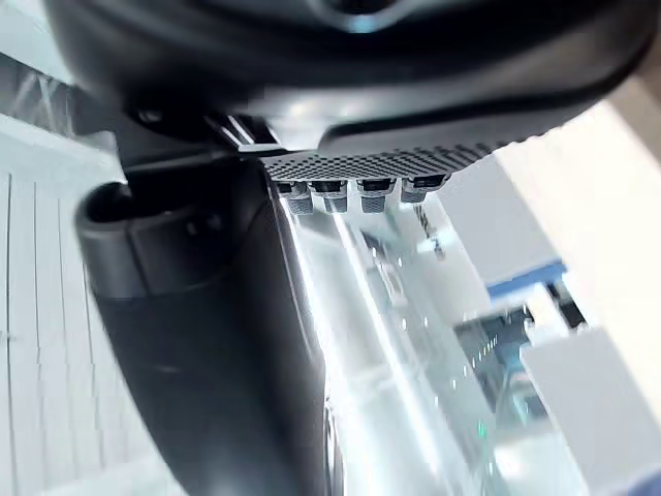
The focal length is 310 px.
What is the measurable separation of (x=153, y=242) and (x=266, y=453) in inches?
1.85

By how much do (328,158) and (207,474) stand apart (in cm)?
7.0

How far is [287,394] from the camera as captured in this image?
0.210 feet

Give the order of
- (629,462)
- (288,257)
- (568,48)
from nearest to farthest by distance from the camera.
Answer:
(568,48), (288,257), (629,462)

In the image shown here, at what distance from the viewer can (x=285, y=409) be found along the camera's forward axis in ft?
0.209

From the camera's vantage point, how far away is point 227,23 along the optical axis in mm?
38

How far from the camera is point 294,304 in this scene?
67 mm

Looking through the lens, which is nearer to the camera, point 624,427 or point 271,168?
point 271,168

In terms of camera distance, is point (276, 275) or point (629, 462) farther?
point (629, 462)

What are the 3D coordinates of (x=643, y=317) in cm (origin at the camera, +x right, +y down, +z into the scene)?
(30.8, 6.6, 31.0)

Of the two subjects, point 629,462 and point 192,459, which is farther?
point 629,462

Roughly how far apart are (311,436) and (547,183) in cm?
46.2

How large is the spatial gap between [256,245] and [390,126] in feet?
0.107

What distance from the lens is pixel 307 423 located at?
7.0cm

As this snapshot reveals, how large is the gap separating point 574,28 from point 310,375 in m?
0.076

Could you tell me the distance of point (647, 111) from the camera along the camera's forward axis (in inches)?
6.53

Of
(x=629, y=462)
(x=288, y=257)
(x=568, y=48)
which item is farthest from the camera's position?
(x=629, y=462)

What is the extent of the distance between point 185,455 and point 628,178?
28.7cm

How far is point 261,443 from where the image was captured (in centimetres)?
6.2

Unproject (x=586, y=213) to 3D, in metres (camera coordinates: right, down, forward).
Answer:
(0.259, -0.040, 0.324)

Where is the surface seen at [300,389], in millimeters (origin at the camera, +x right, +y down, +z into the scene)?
(-8, 29, 67)

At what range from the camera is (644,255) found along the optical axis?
241 mm

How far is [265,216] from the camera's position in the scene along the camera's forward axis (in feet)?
0.201
